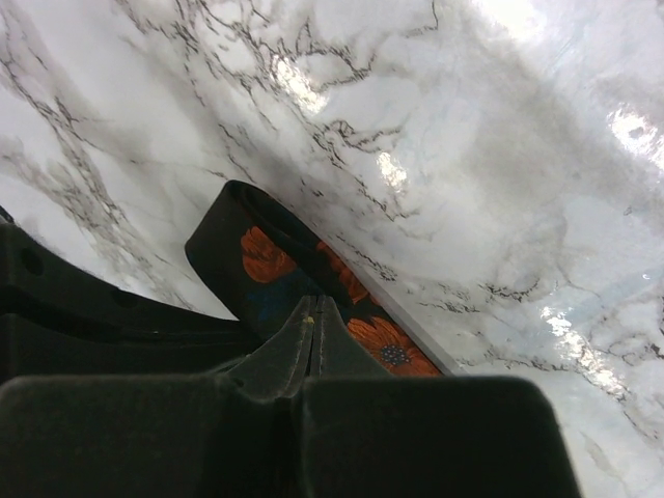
> camera to the spot at pixel (628, 138) distance pls
0.126 m
> How far is the spot at pixel (206, 87) located from the spot at pixel (510, 144)?
0.126 m
> Tell me if the spot at pixel (510, 144) is farther away than the spot at pixel (224, 313). Return a boolean.
False
> Next, the distance between the spot at pixel (413, 194) and the spot at pixel (554, 256).
0.056 m
> how about the spot at pixel (206, 87), is it farther than 0.075 m from the camera
Return a boolean.
True
